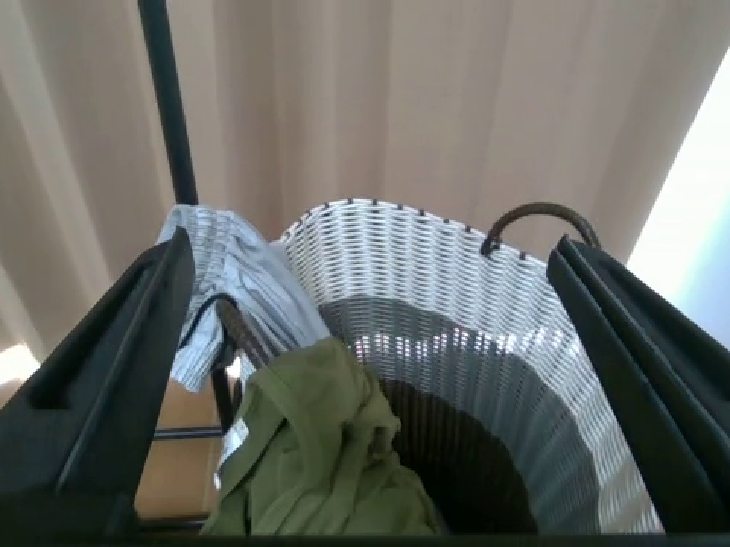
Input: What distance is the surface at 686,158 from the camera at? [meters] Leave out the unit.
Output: 0.786
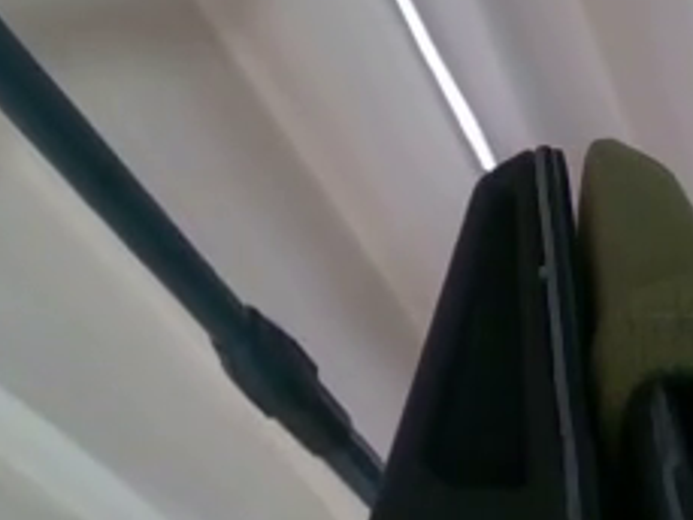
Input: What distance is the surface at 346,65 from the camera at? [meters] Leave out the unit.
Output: 0.694
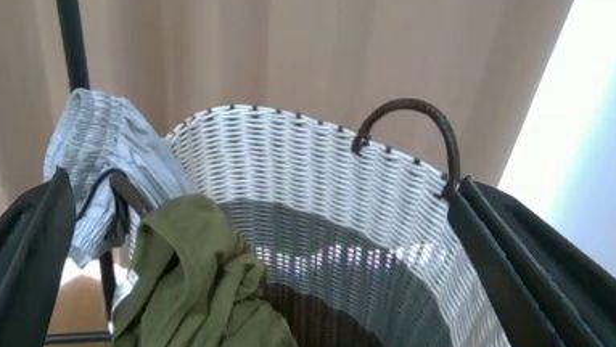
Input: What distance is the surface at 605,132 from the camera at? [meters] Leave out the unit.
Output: 0.848
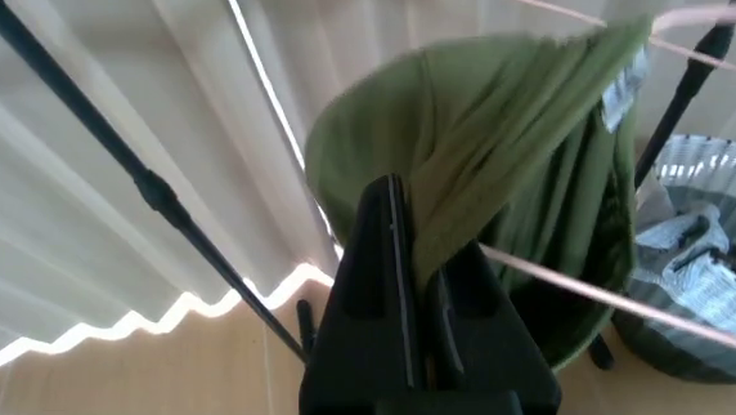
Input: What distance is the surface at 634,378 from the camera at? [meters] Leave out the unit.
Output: 1.005
